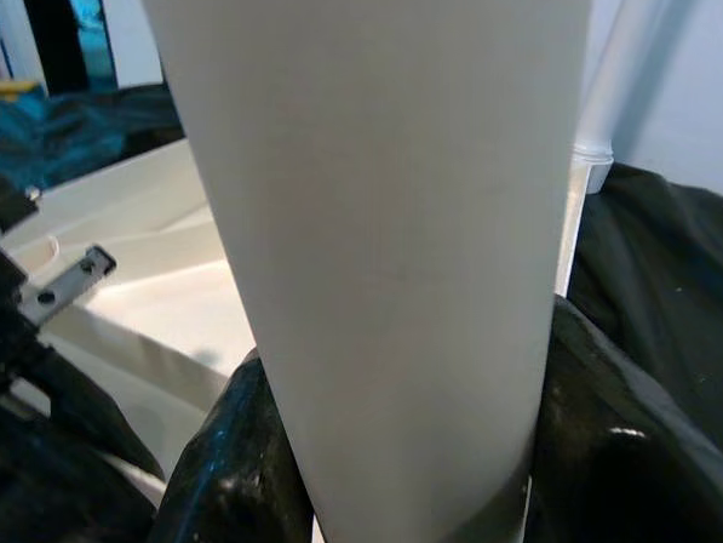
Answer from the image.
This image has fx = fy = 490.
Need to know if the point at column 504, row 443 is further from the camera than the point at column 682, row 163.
nope
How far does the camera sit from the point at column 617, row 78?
About 50.5 centimeters from the camera.
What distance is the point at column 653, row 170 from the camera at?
Close to 52.7 centimeters.
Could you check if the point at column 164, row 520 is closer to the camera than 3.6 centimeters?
nope
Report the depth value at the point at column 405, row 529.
It's about 6.5 centimeters away.
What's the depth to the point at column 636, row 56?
I'd say 49.3 centimeters.
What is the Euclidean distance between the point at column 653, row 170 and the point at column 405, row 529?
The distance is about 57.3 centimeters.
